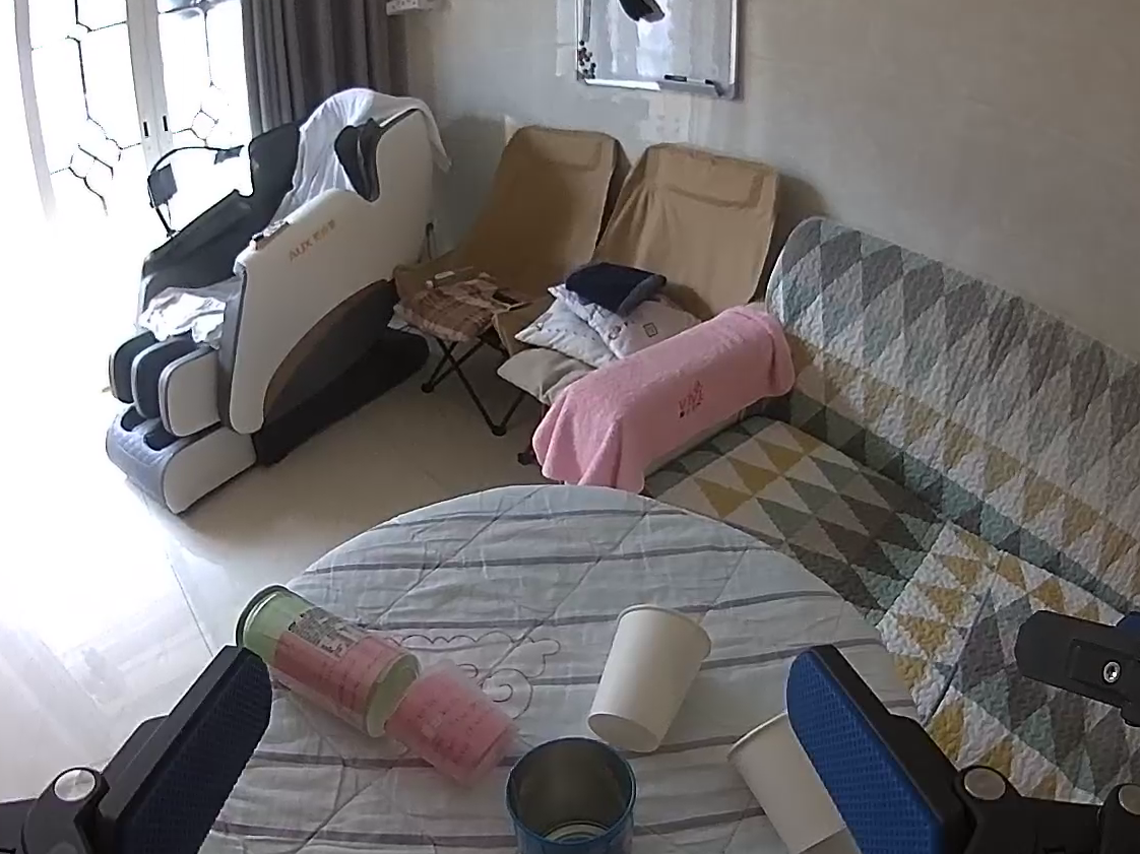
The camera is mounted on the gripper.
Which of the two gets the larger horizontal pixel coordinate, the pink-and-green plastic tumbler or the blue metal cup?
the blue metal cup
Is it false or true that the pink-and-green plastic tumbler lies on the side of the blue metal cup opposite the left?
false
